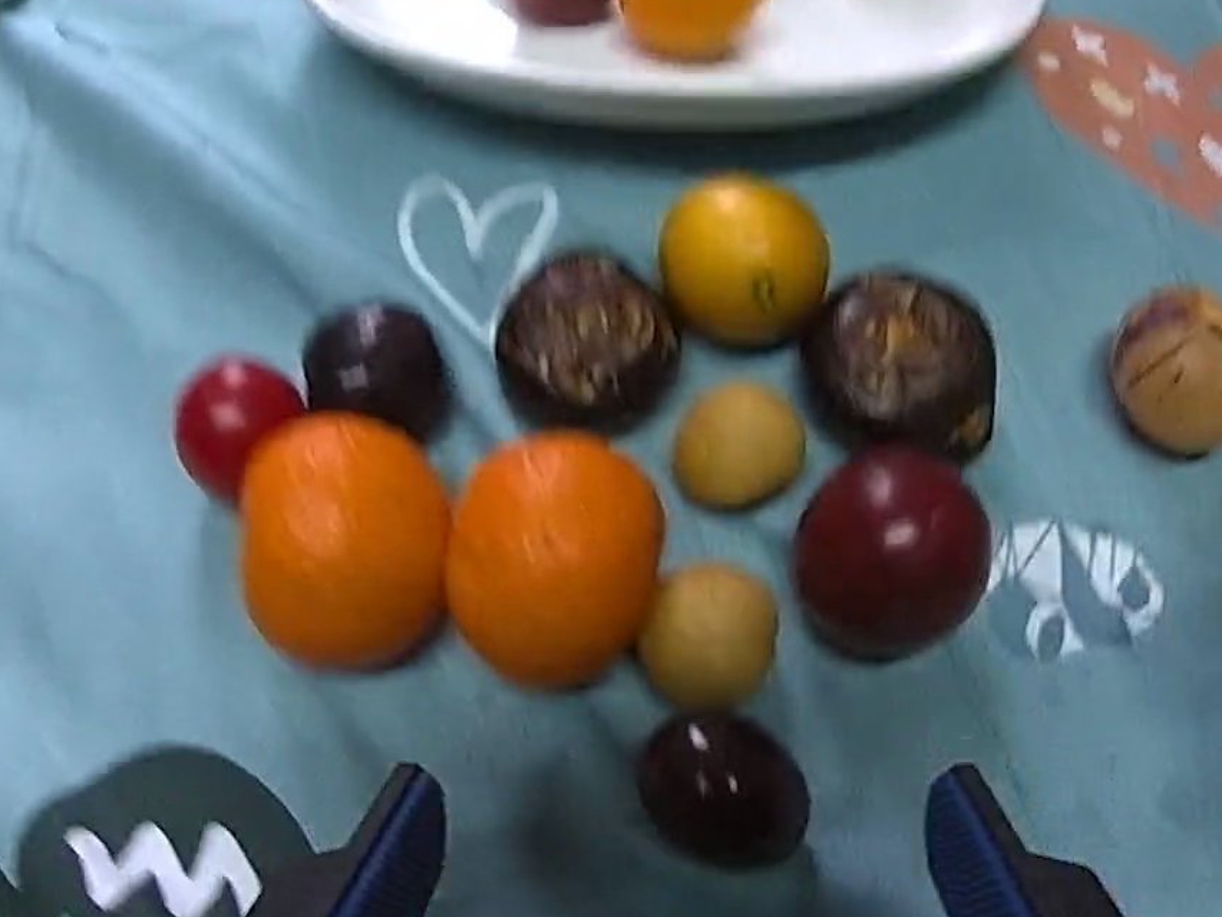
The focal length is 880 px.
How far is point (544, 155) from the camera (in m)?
0.219
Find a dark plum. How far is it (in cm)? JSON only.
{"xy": [723, 789], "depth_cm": 13.8}
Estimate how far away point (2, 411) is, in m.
0.182
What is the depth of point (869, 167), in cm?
22.4
